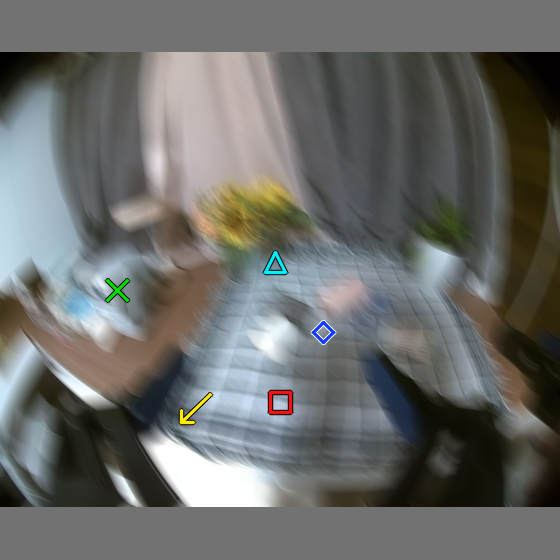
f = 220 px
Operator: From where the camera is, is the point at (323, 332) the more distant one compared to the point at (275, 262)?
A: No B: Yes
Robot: A
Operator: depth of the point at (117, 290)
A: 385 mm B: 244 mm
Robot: A
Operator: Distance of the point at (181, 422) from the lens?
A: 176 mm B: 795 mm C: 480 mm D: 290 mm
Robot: D
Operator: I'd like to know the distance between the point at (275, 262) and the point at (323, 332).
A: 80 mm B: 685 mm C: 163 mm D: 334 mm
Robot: D
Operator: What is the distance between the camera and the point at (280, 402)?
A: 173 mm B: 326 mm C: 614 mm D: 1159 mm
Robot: B
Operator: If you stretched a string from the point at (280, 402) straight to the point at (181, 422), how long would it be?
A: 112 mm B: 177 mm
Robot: B
